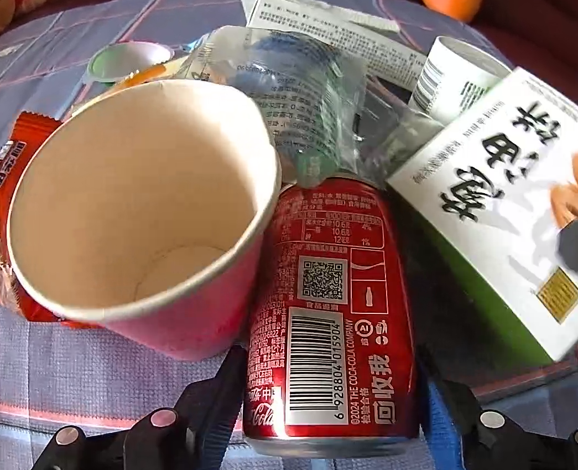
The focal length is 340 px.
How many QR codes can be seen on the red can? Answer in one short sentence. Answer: There is one QR code on the red can.
What is the distance between the camera and the surface at (x=315, y=197)? Answer in inches. Number only. Answer: 4.6
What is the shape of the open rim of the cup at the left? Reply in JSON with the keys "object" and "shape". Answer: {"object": "cup rim", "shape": "round"}
depth of the red cola can @ (x=330, y=298)
Answer in inches. Number only. Answer: 3.8
What's the z-distance of the blue checked tablecloth @ (x=59, y=408) from the camera? Answer in inches. Number only. Answer: 4.3
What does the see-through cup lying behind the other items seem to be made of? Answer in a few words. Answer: Clear plastic
How far away from the viewer does the spot @ (x=452, y=71) sit? Answer in inches. Number only. Answer: 5.5
